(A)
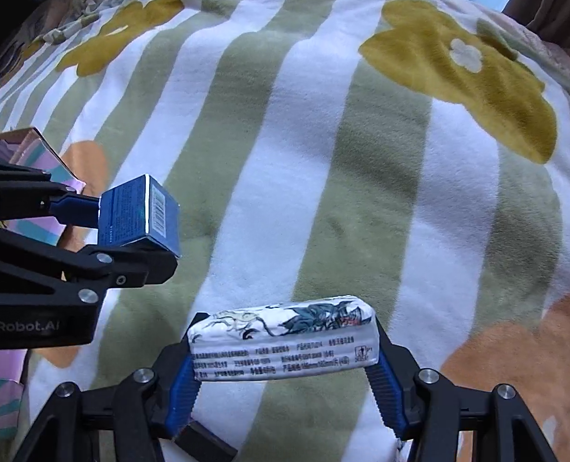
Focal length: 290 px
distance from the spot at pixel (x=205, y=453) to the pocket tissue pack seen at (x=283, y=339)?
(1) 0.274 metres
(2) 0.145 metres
2
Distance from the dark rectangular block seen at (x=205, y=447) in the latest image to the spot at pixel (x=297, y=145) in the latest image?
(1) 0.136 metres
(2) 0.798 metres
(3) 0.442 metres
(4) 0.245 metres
4
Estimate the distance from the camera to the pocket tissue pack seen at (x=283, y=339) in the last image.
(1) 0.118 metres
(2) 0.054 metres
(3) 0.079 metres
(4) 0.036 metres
3
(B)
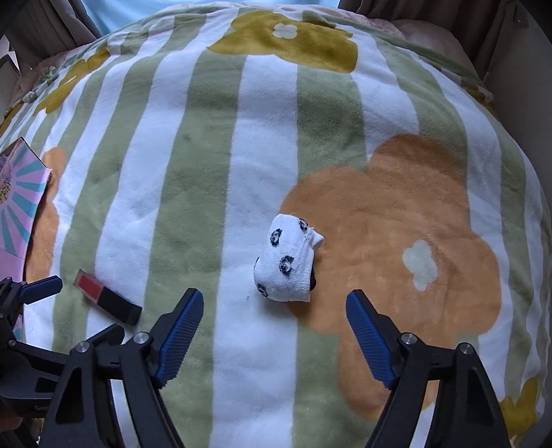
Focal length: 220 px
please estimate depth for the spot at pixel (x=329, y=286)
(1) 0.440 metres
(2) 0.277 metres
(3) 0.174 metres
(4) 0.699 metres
3
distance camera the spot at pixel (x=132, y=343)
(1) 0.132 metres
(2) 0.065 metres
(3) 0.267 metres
2
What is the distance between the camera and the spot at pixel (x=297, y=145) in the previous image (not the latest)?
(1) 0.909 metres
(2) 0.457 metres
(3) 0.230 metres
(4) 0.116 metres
3
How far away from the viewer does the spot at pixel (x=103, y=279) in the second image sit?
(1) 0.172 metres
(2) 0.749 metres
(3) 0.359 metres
1
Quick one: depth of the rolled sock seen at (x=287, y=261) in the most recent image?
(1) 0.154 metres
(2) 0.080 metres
1
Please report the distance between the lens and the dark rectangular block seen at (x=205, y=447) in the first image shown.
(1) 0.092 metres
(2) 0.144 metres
2
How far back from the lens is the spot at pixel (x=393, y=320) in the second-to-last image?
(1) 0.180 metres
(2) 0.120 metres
1
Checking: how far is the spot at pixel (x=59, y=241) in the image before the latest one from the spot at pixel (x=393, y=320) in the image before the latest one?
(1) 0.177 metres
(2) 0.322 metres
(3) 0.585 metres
2
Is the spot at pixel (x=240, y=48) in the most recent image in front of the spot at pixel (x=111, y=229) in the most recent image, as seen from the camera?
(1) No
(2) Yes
1
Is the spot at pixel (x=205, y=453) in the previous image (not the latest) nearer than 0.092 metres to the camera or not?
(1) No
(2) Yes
1
